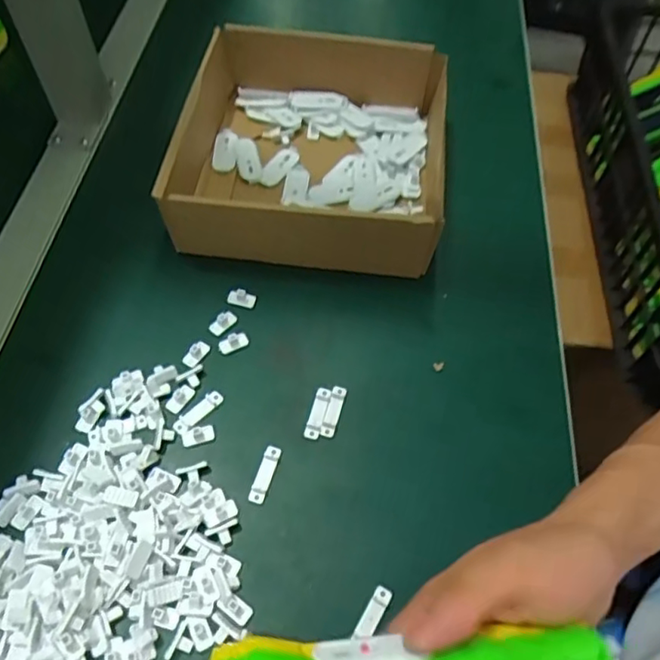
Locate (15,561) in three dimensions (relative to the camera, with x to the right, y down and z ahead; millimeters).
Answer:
(-177, 130, 330)

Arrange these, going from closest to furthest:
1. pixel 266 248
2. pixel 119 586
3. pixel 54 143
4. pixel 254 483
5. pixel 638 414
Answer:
pixel 119 586 → pixel 254 483 → pixel 266 248 → pixel 54 143 → pixel 638 414

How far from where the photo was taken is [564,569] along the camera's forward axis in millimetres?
243

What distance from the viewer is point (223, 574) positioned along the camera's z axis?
33.7cm

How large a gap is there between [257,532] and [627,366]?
0.50 m

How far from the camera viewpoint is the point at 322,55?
0.53 m

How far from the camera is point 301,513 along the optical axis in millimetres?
363

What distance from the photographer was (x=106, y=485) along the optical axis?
353mm

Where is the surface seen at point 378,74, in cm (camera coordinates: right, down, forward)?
(4.4, -23.3, 53.7)

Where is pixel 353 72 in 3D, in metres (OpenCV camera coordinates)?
(0.021, -0.236, 0.539)

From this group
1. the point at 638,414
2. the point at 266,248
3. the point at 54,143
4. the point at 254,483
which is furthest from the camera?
the point at 638,414

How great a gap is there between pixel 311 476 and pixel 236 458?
4.9 centimetres

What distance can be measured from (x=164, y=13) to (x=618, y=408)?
67.8 cm

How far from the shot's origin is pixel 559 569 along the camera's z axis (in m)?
0.24

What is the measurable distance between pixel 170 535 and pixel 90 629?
0.199 ft

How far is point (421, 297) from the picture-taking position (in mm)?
451

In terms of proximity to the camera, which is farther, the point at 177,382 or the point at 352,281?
the point at 352,281

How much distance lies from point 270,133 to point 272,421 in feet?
0.90

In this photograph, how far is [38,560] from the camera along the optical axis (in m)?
0.33

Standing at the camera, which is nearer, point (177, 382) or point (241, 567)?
point (241, 567)

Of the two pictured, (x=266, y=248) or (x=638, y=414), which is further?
(x=638, y=414)

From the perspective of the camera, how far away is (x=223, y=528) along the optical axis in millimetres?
349

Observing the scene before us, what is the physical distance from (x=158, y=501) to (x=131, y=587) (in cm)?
4.8
